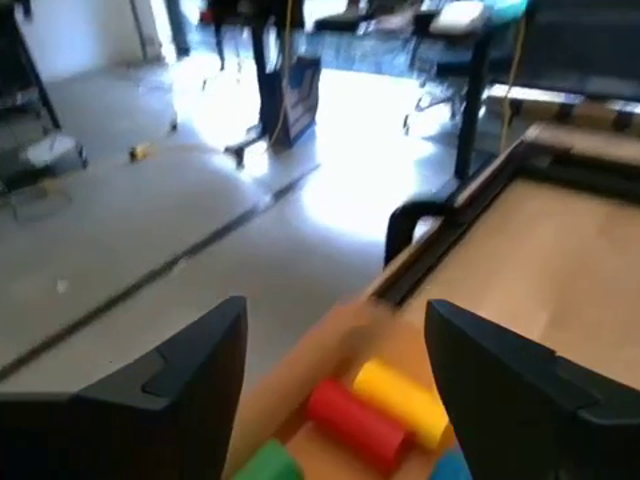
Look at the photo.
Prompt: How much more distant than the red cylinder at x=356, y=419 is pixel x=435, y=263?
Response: 0.16 meters

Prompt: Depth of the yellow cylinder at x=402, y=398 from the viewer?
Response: 0.27 meters

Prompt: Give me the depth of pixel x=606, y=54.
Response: 2.57 meters

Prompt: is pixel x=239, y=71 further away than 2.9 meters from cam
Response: yes

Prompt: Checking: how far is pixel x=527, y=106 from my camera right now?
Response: 2.95 meters

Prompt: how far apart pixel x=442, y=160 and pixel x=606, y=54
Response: 1.08 meters

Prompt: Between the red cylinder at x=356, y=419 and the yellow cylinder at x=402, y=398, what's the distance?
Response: 0.03 meters

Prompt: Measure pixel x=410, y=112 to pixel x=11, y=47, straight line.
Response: 2.69 meters

